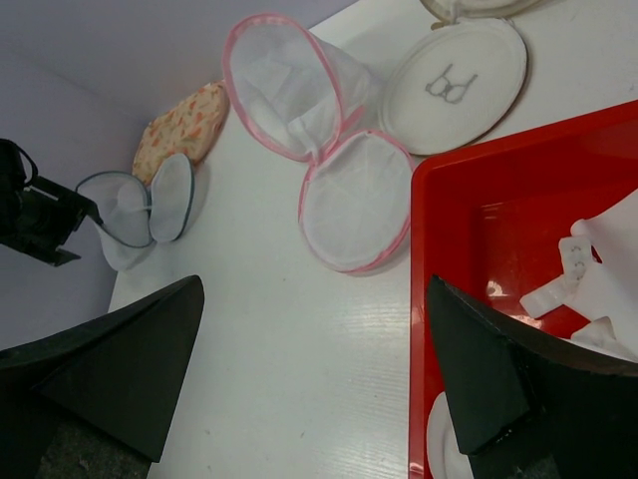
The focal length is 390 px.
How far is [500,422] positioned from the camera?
0.085 meters

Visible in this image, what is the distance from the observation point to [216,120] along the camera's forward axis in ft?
2.322

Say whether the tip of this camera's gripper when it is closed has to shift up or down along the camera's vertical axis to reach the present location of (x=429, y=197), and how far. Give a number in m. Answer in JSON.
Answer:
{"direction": "up", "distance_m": 0.051}

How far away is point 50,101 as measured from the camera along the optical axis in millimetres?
796

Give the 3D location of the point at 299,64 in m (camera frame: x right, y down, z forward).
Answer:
(-0.035, -0.221, 0.498)

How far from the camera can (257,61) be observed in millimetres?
491

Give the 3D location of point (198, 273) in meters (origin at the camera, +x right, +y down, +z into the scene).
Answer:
(-0.205, 0.058, 0.624)

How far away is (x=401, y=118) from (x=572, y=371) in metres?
0.424

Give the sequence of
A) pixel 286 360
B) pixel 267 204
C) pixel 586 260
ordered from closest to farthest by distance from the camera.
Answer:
pixel 586 260, pixel 286 360, pixel 267 204

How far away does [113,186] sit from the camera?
0.779m

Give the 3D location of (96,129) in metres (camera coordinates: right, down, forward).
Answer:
(-0.511, -0.240, 0.859)

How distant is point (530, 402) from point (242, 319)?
1.593 ft

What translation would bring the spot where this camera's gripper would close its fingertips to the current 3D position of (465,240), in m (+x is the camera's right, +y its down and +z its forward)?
(0.127, -0.016, 0.196)

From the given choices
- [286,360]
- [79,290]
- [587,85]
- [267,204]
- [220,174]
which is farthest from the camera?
[79,290]

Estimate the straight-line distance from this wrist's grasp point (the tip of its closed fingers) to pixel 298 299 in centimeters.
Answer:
33.0

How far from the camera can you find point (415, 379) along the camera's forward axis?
27.5cm

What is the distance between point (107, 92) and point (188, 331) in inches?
35.71

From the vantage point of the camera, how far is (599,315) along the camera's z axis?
0.261m

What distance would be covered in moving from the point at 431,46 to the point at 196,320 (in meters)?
0.436

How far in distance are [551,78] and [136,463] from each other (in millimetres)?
415

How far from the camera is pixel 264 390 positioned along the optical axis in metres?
0.466

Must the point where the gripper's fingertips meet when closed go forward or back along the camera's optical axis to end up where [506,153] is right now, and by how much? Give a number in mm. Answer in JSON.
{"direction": "forward", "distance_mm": 133}

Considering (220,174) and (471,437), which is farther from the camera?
(220,174)

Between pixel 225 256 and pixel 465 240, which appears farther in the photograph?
pixel 225 256

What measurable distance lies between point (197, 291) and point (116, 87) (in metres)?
0.866

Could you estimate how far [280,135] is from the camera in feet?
1.563

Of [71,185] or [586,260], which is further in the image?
[71,185]
